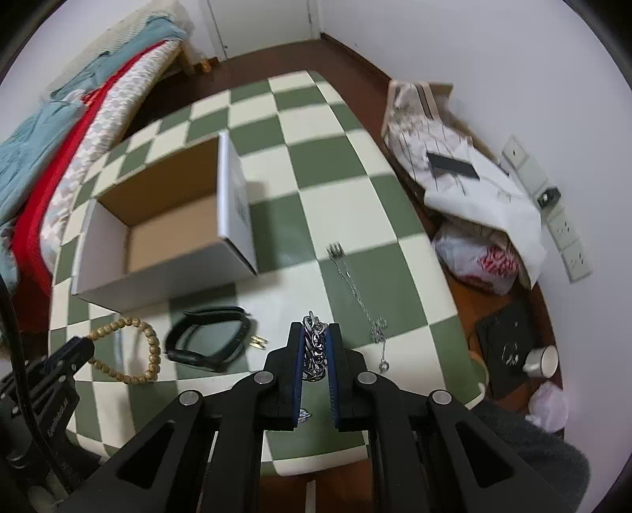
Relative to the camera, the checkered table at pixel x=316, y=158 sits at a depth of 260 millimetres.
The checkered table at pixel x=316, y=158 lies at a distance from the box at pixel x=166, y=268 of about 198 millimetres.
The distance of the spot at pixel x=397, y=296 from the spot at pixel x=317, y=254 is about 79 millimetres.
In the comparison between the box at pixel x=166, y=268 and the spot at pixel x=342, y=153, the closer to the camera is the box at pixel x=166, y=268.
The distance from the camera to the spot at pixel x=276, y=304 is 203 millimetres.
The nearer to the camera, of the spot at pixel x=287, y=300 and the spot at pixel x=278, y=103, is the spot at pixel x=287, y=300.
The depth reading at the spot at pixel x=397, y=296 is 197 millimetres.
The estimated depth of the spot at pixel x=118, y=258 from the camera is 223 millimetres.
